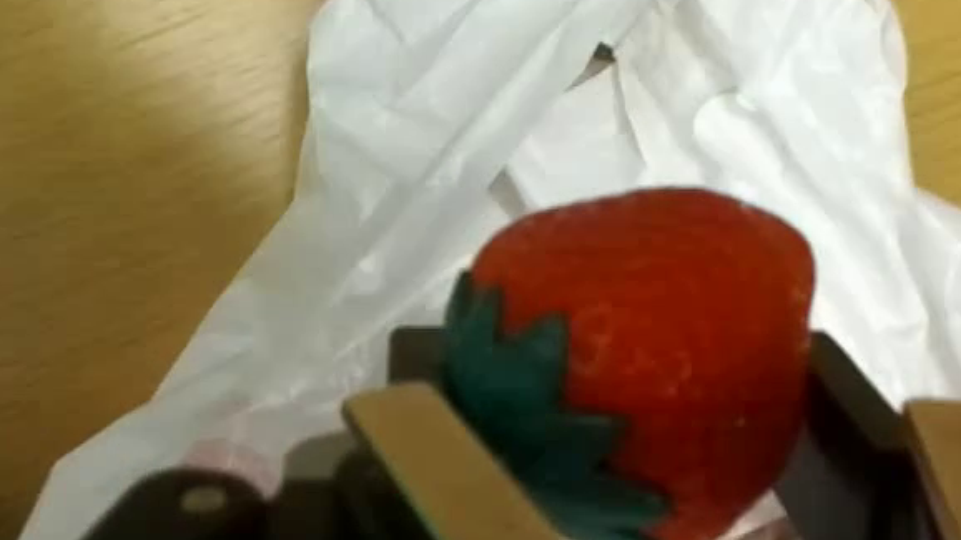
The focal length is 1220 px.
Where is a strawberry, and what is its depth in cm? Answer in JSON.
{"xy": [625, 316], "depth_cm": 14.4}
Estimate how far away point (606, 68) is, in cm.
28.8
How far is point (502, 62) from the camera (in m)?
0.277
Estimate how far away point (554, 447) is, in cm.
14.3
